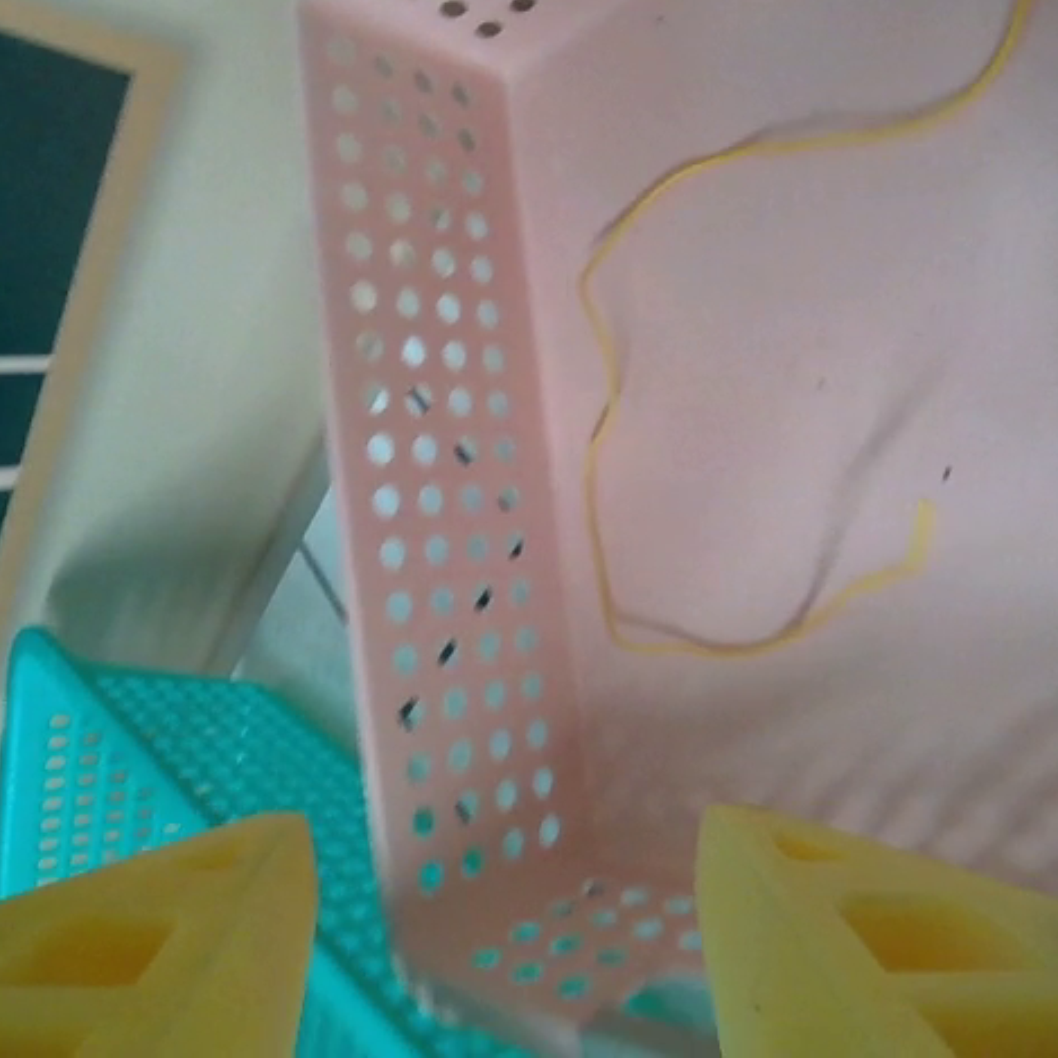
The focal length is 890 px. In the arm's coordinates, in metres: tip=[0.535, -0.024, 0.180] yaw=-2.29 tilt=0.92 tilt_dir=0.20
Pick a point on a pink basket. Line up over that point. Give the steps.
Pink basket: at (998, 718)
Going straight down, the gripper lands at: (1001, 688)
Offset right in the picture ≈ 0.000 m
Offset up in the picture ≈ -0.007 m
Picture right, in the arm's axes = (cos(yaw), sin(yaw)) = (cos(-2.29), sin(-2.29)) = (-0.659, -0.752)
Picture up, in the arm's axes = (-sin(yaw), cos(yaw)) = (0.752, -0.659)
Move = offset right * picture right + offset up * picture up = 0.000 * (-0.659, -0.752) + (-0.007) * (0.752, -0.659) = (-0.005, 0.005) m
Goal = tip + move = (0.535, -0.024) + (-0.005, 0.005) = (0.530, -0.019) m
Distance to move = sqrt((-0.005)^2 + 0.005^2) = 0.007 m
Lined up already (within 0.02 m)? 0.007 < 0.02, so yes
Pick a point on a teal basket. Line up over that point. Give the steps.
Teal basket: at (156, 752)
Going straight down, the gripper lands at: (1001, 688)
Offset right in the picture ≈ -0.227 m
Offset up in the picture ≈ -0.031 m
Picture right, in the arm's axes = (cos(yaw), sin(yaw)) = (cos(-2.29), sin(-2.29)) = (-0.659, -0.752)
Picture up, in the arm's axes = (-sin(yaw), cos(yaw)) = (0.752, -0.659)
Move = offset right * picture right + offset up * picture up = -0.227 * (-0.659, -0.752) + (-0.031) * (0.752, -0.659) = (0.126, 0.191) m
Goal = tip + move = (0.535, -0.024) + (0.126, 0.191) = (0.661, 0.167) m
Distance to move = sqrt(0.126^2 + 0.191^2) = 0.229 m
Lined up already (within 0.02 m)? 0.229 >= 0.02, so no
